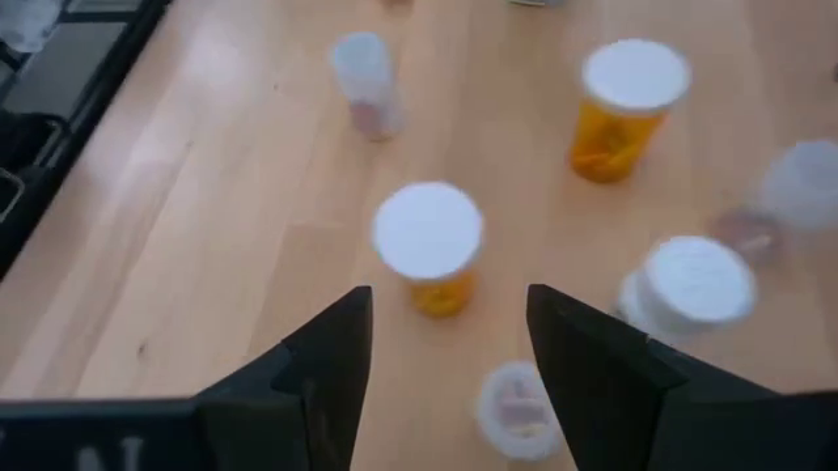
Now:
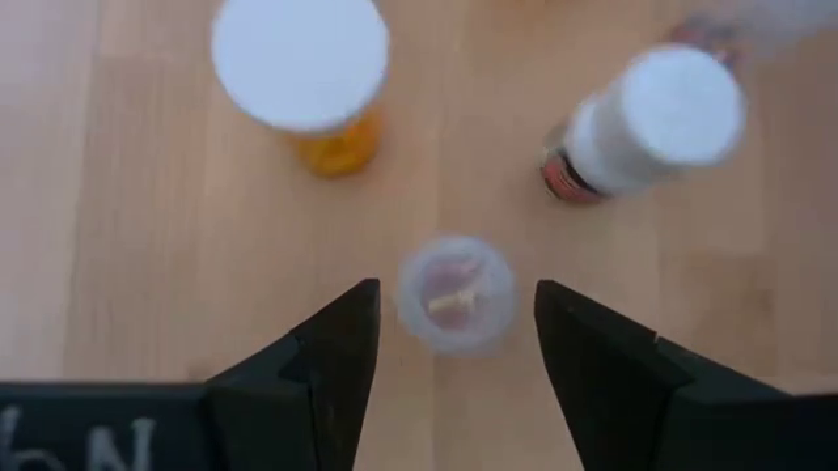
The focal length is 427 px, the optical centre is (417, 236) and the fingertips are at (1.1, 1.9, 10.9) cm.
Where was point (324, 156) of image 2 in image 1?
[431, 301]
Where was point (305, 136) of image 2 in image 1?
[420, 285]
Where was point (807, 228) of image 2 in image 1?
out of view
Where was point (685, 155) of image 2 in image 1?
[708, 316]
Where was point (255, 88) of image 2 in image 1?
[397, 252]
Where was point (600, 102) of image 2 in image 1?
[638, 274]
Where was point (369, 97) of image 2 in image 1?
[467, 263]
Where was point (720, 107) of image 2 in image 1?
[731, 282]
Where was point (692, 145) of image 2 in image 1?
[711, 310]
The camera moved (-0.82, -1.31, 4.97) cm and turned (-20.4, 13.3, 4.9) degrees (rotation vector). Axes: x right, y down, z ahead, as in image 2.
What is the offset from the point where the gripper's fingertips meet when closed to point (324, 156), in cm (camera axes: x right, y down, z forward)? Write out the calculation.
Match in image 1: (431, 301)
Lens distortion: small
Corrected for the turn = (431, 301) rotated by (20.4, -13.3, -4.9) degrees = (328, 149)
Parallax in y = 149 - 156 = -7 px, too small to triangulate
Estimated depth ≈ 14.4 cm
Right of the camera = (x - centre x) · depth / focal length = (324 - 417) · 14.4 / 427 = -3.1 cm
Down from the camera = (y - centre y) · depth / focal length = (156 - 236) · 14.4 / 427 = -2.7 cm
Offset = (right, down, depth) - fingertips = (-3.1, -2.7, 14.4) - (1.1, 1.9, 10.9) = (-4.2, -4.6, 3.5) cm
Between the fingers? no
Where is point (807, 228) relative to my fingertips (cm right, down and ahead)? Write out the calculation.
Match in image 1: out of view, so can't triangulate
Estimated depth ≈ 17.1 cm
Right of the camera ≈ 15.9 cm
Down from the camera ≈ -0.4 cm
Offset = (right, down, depth) - fingertips = (15.9, -0.4, 17.1) - (1.1, 1.9, 10.9) = (14.8, -2.3, 6.2) cm
Between the fingers? no
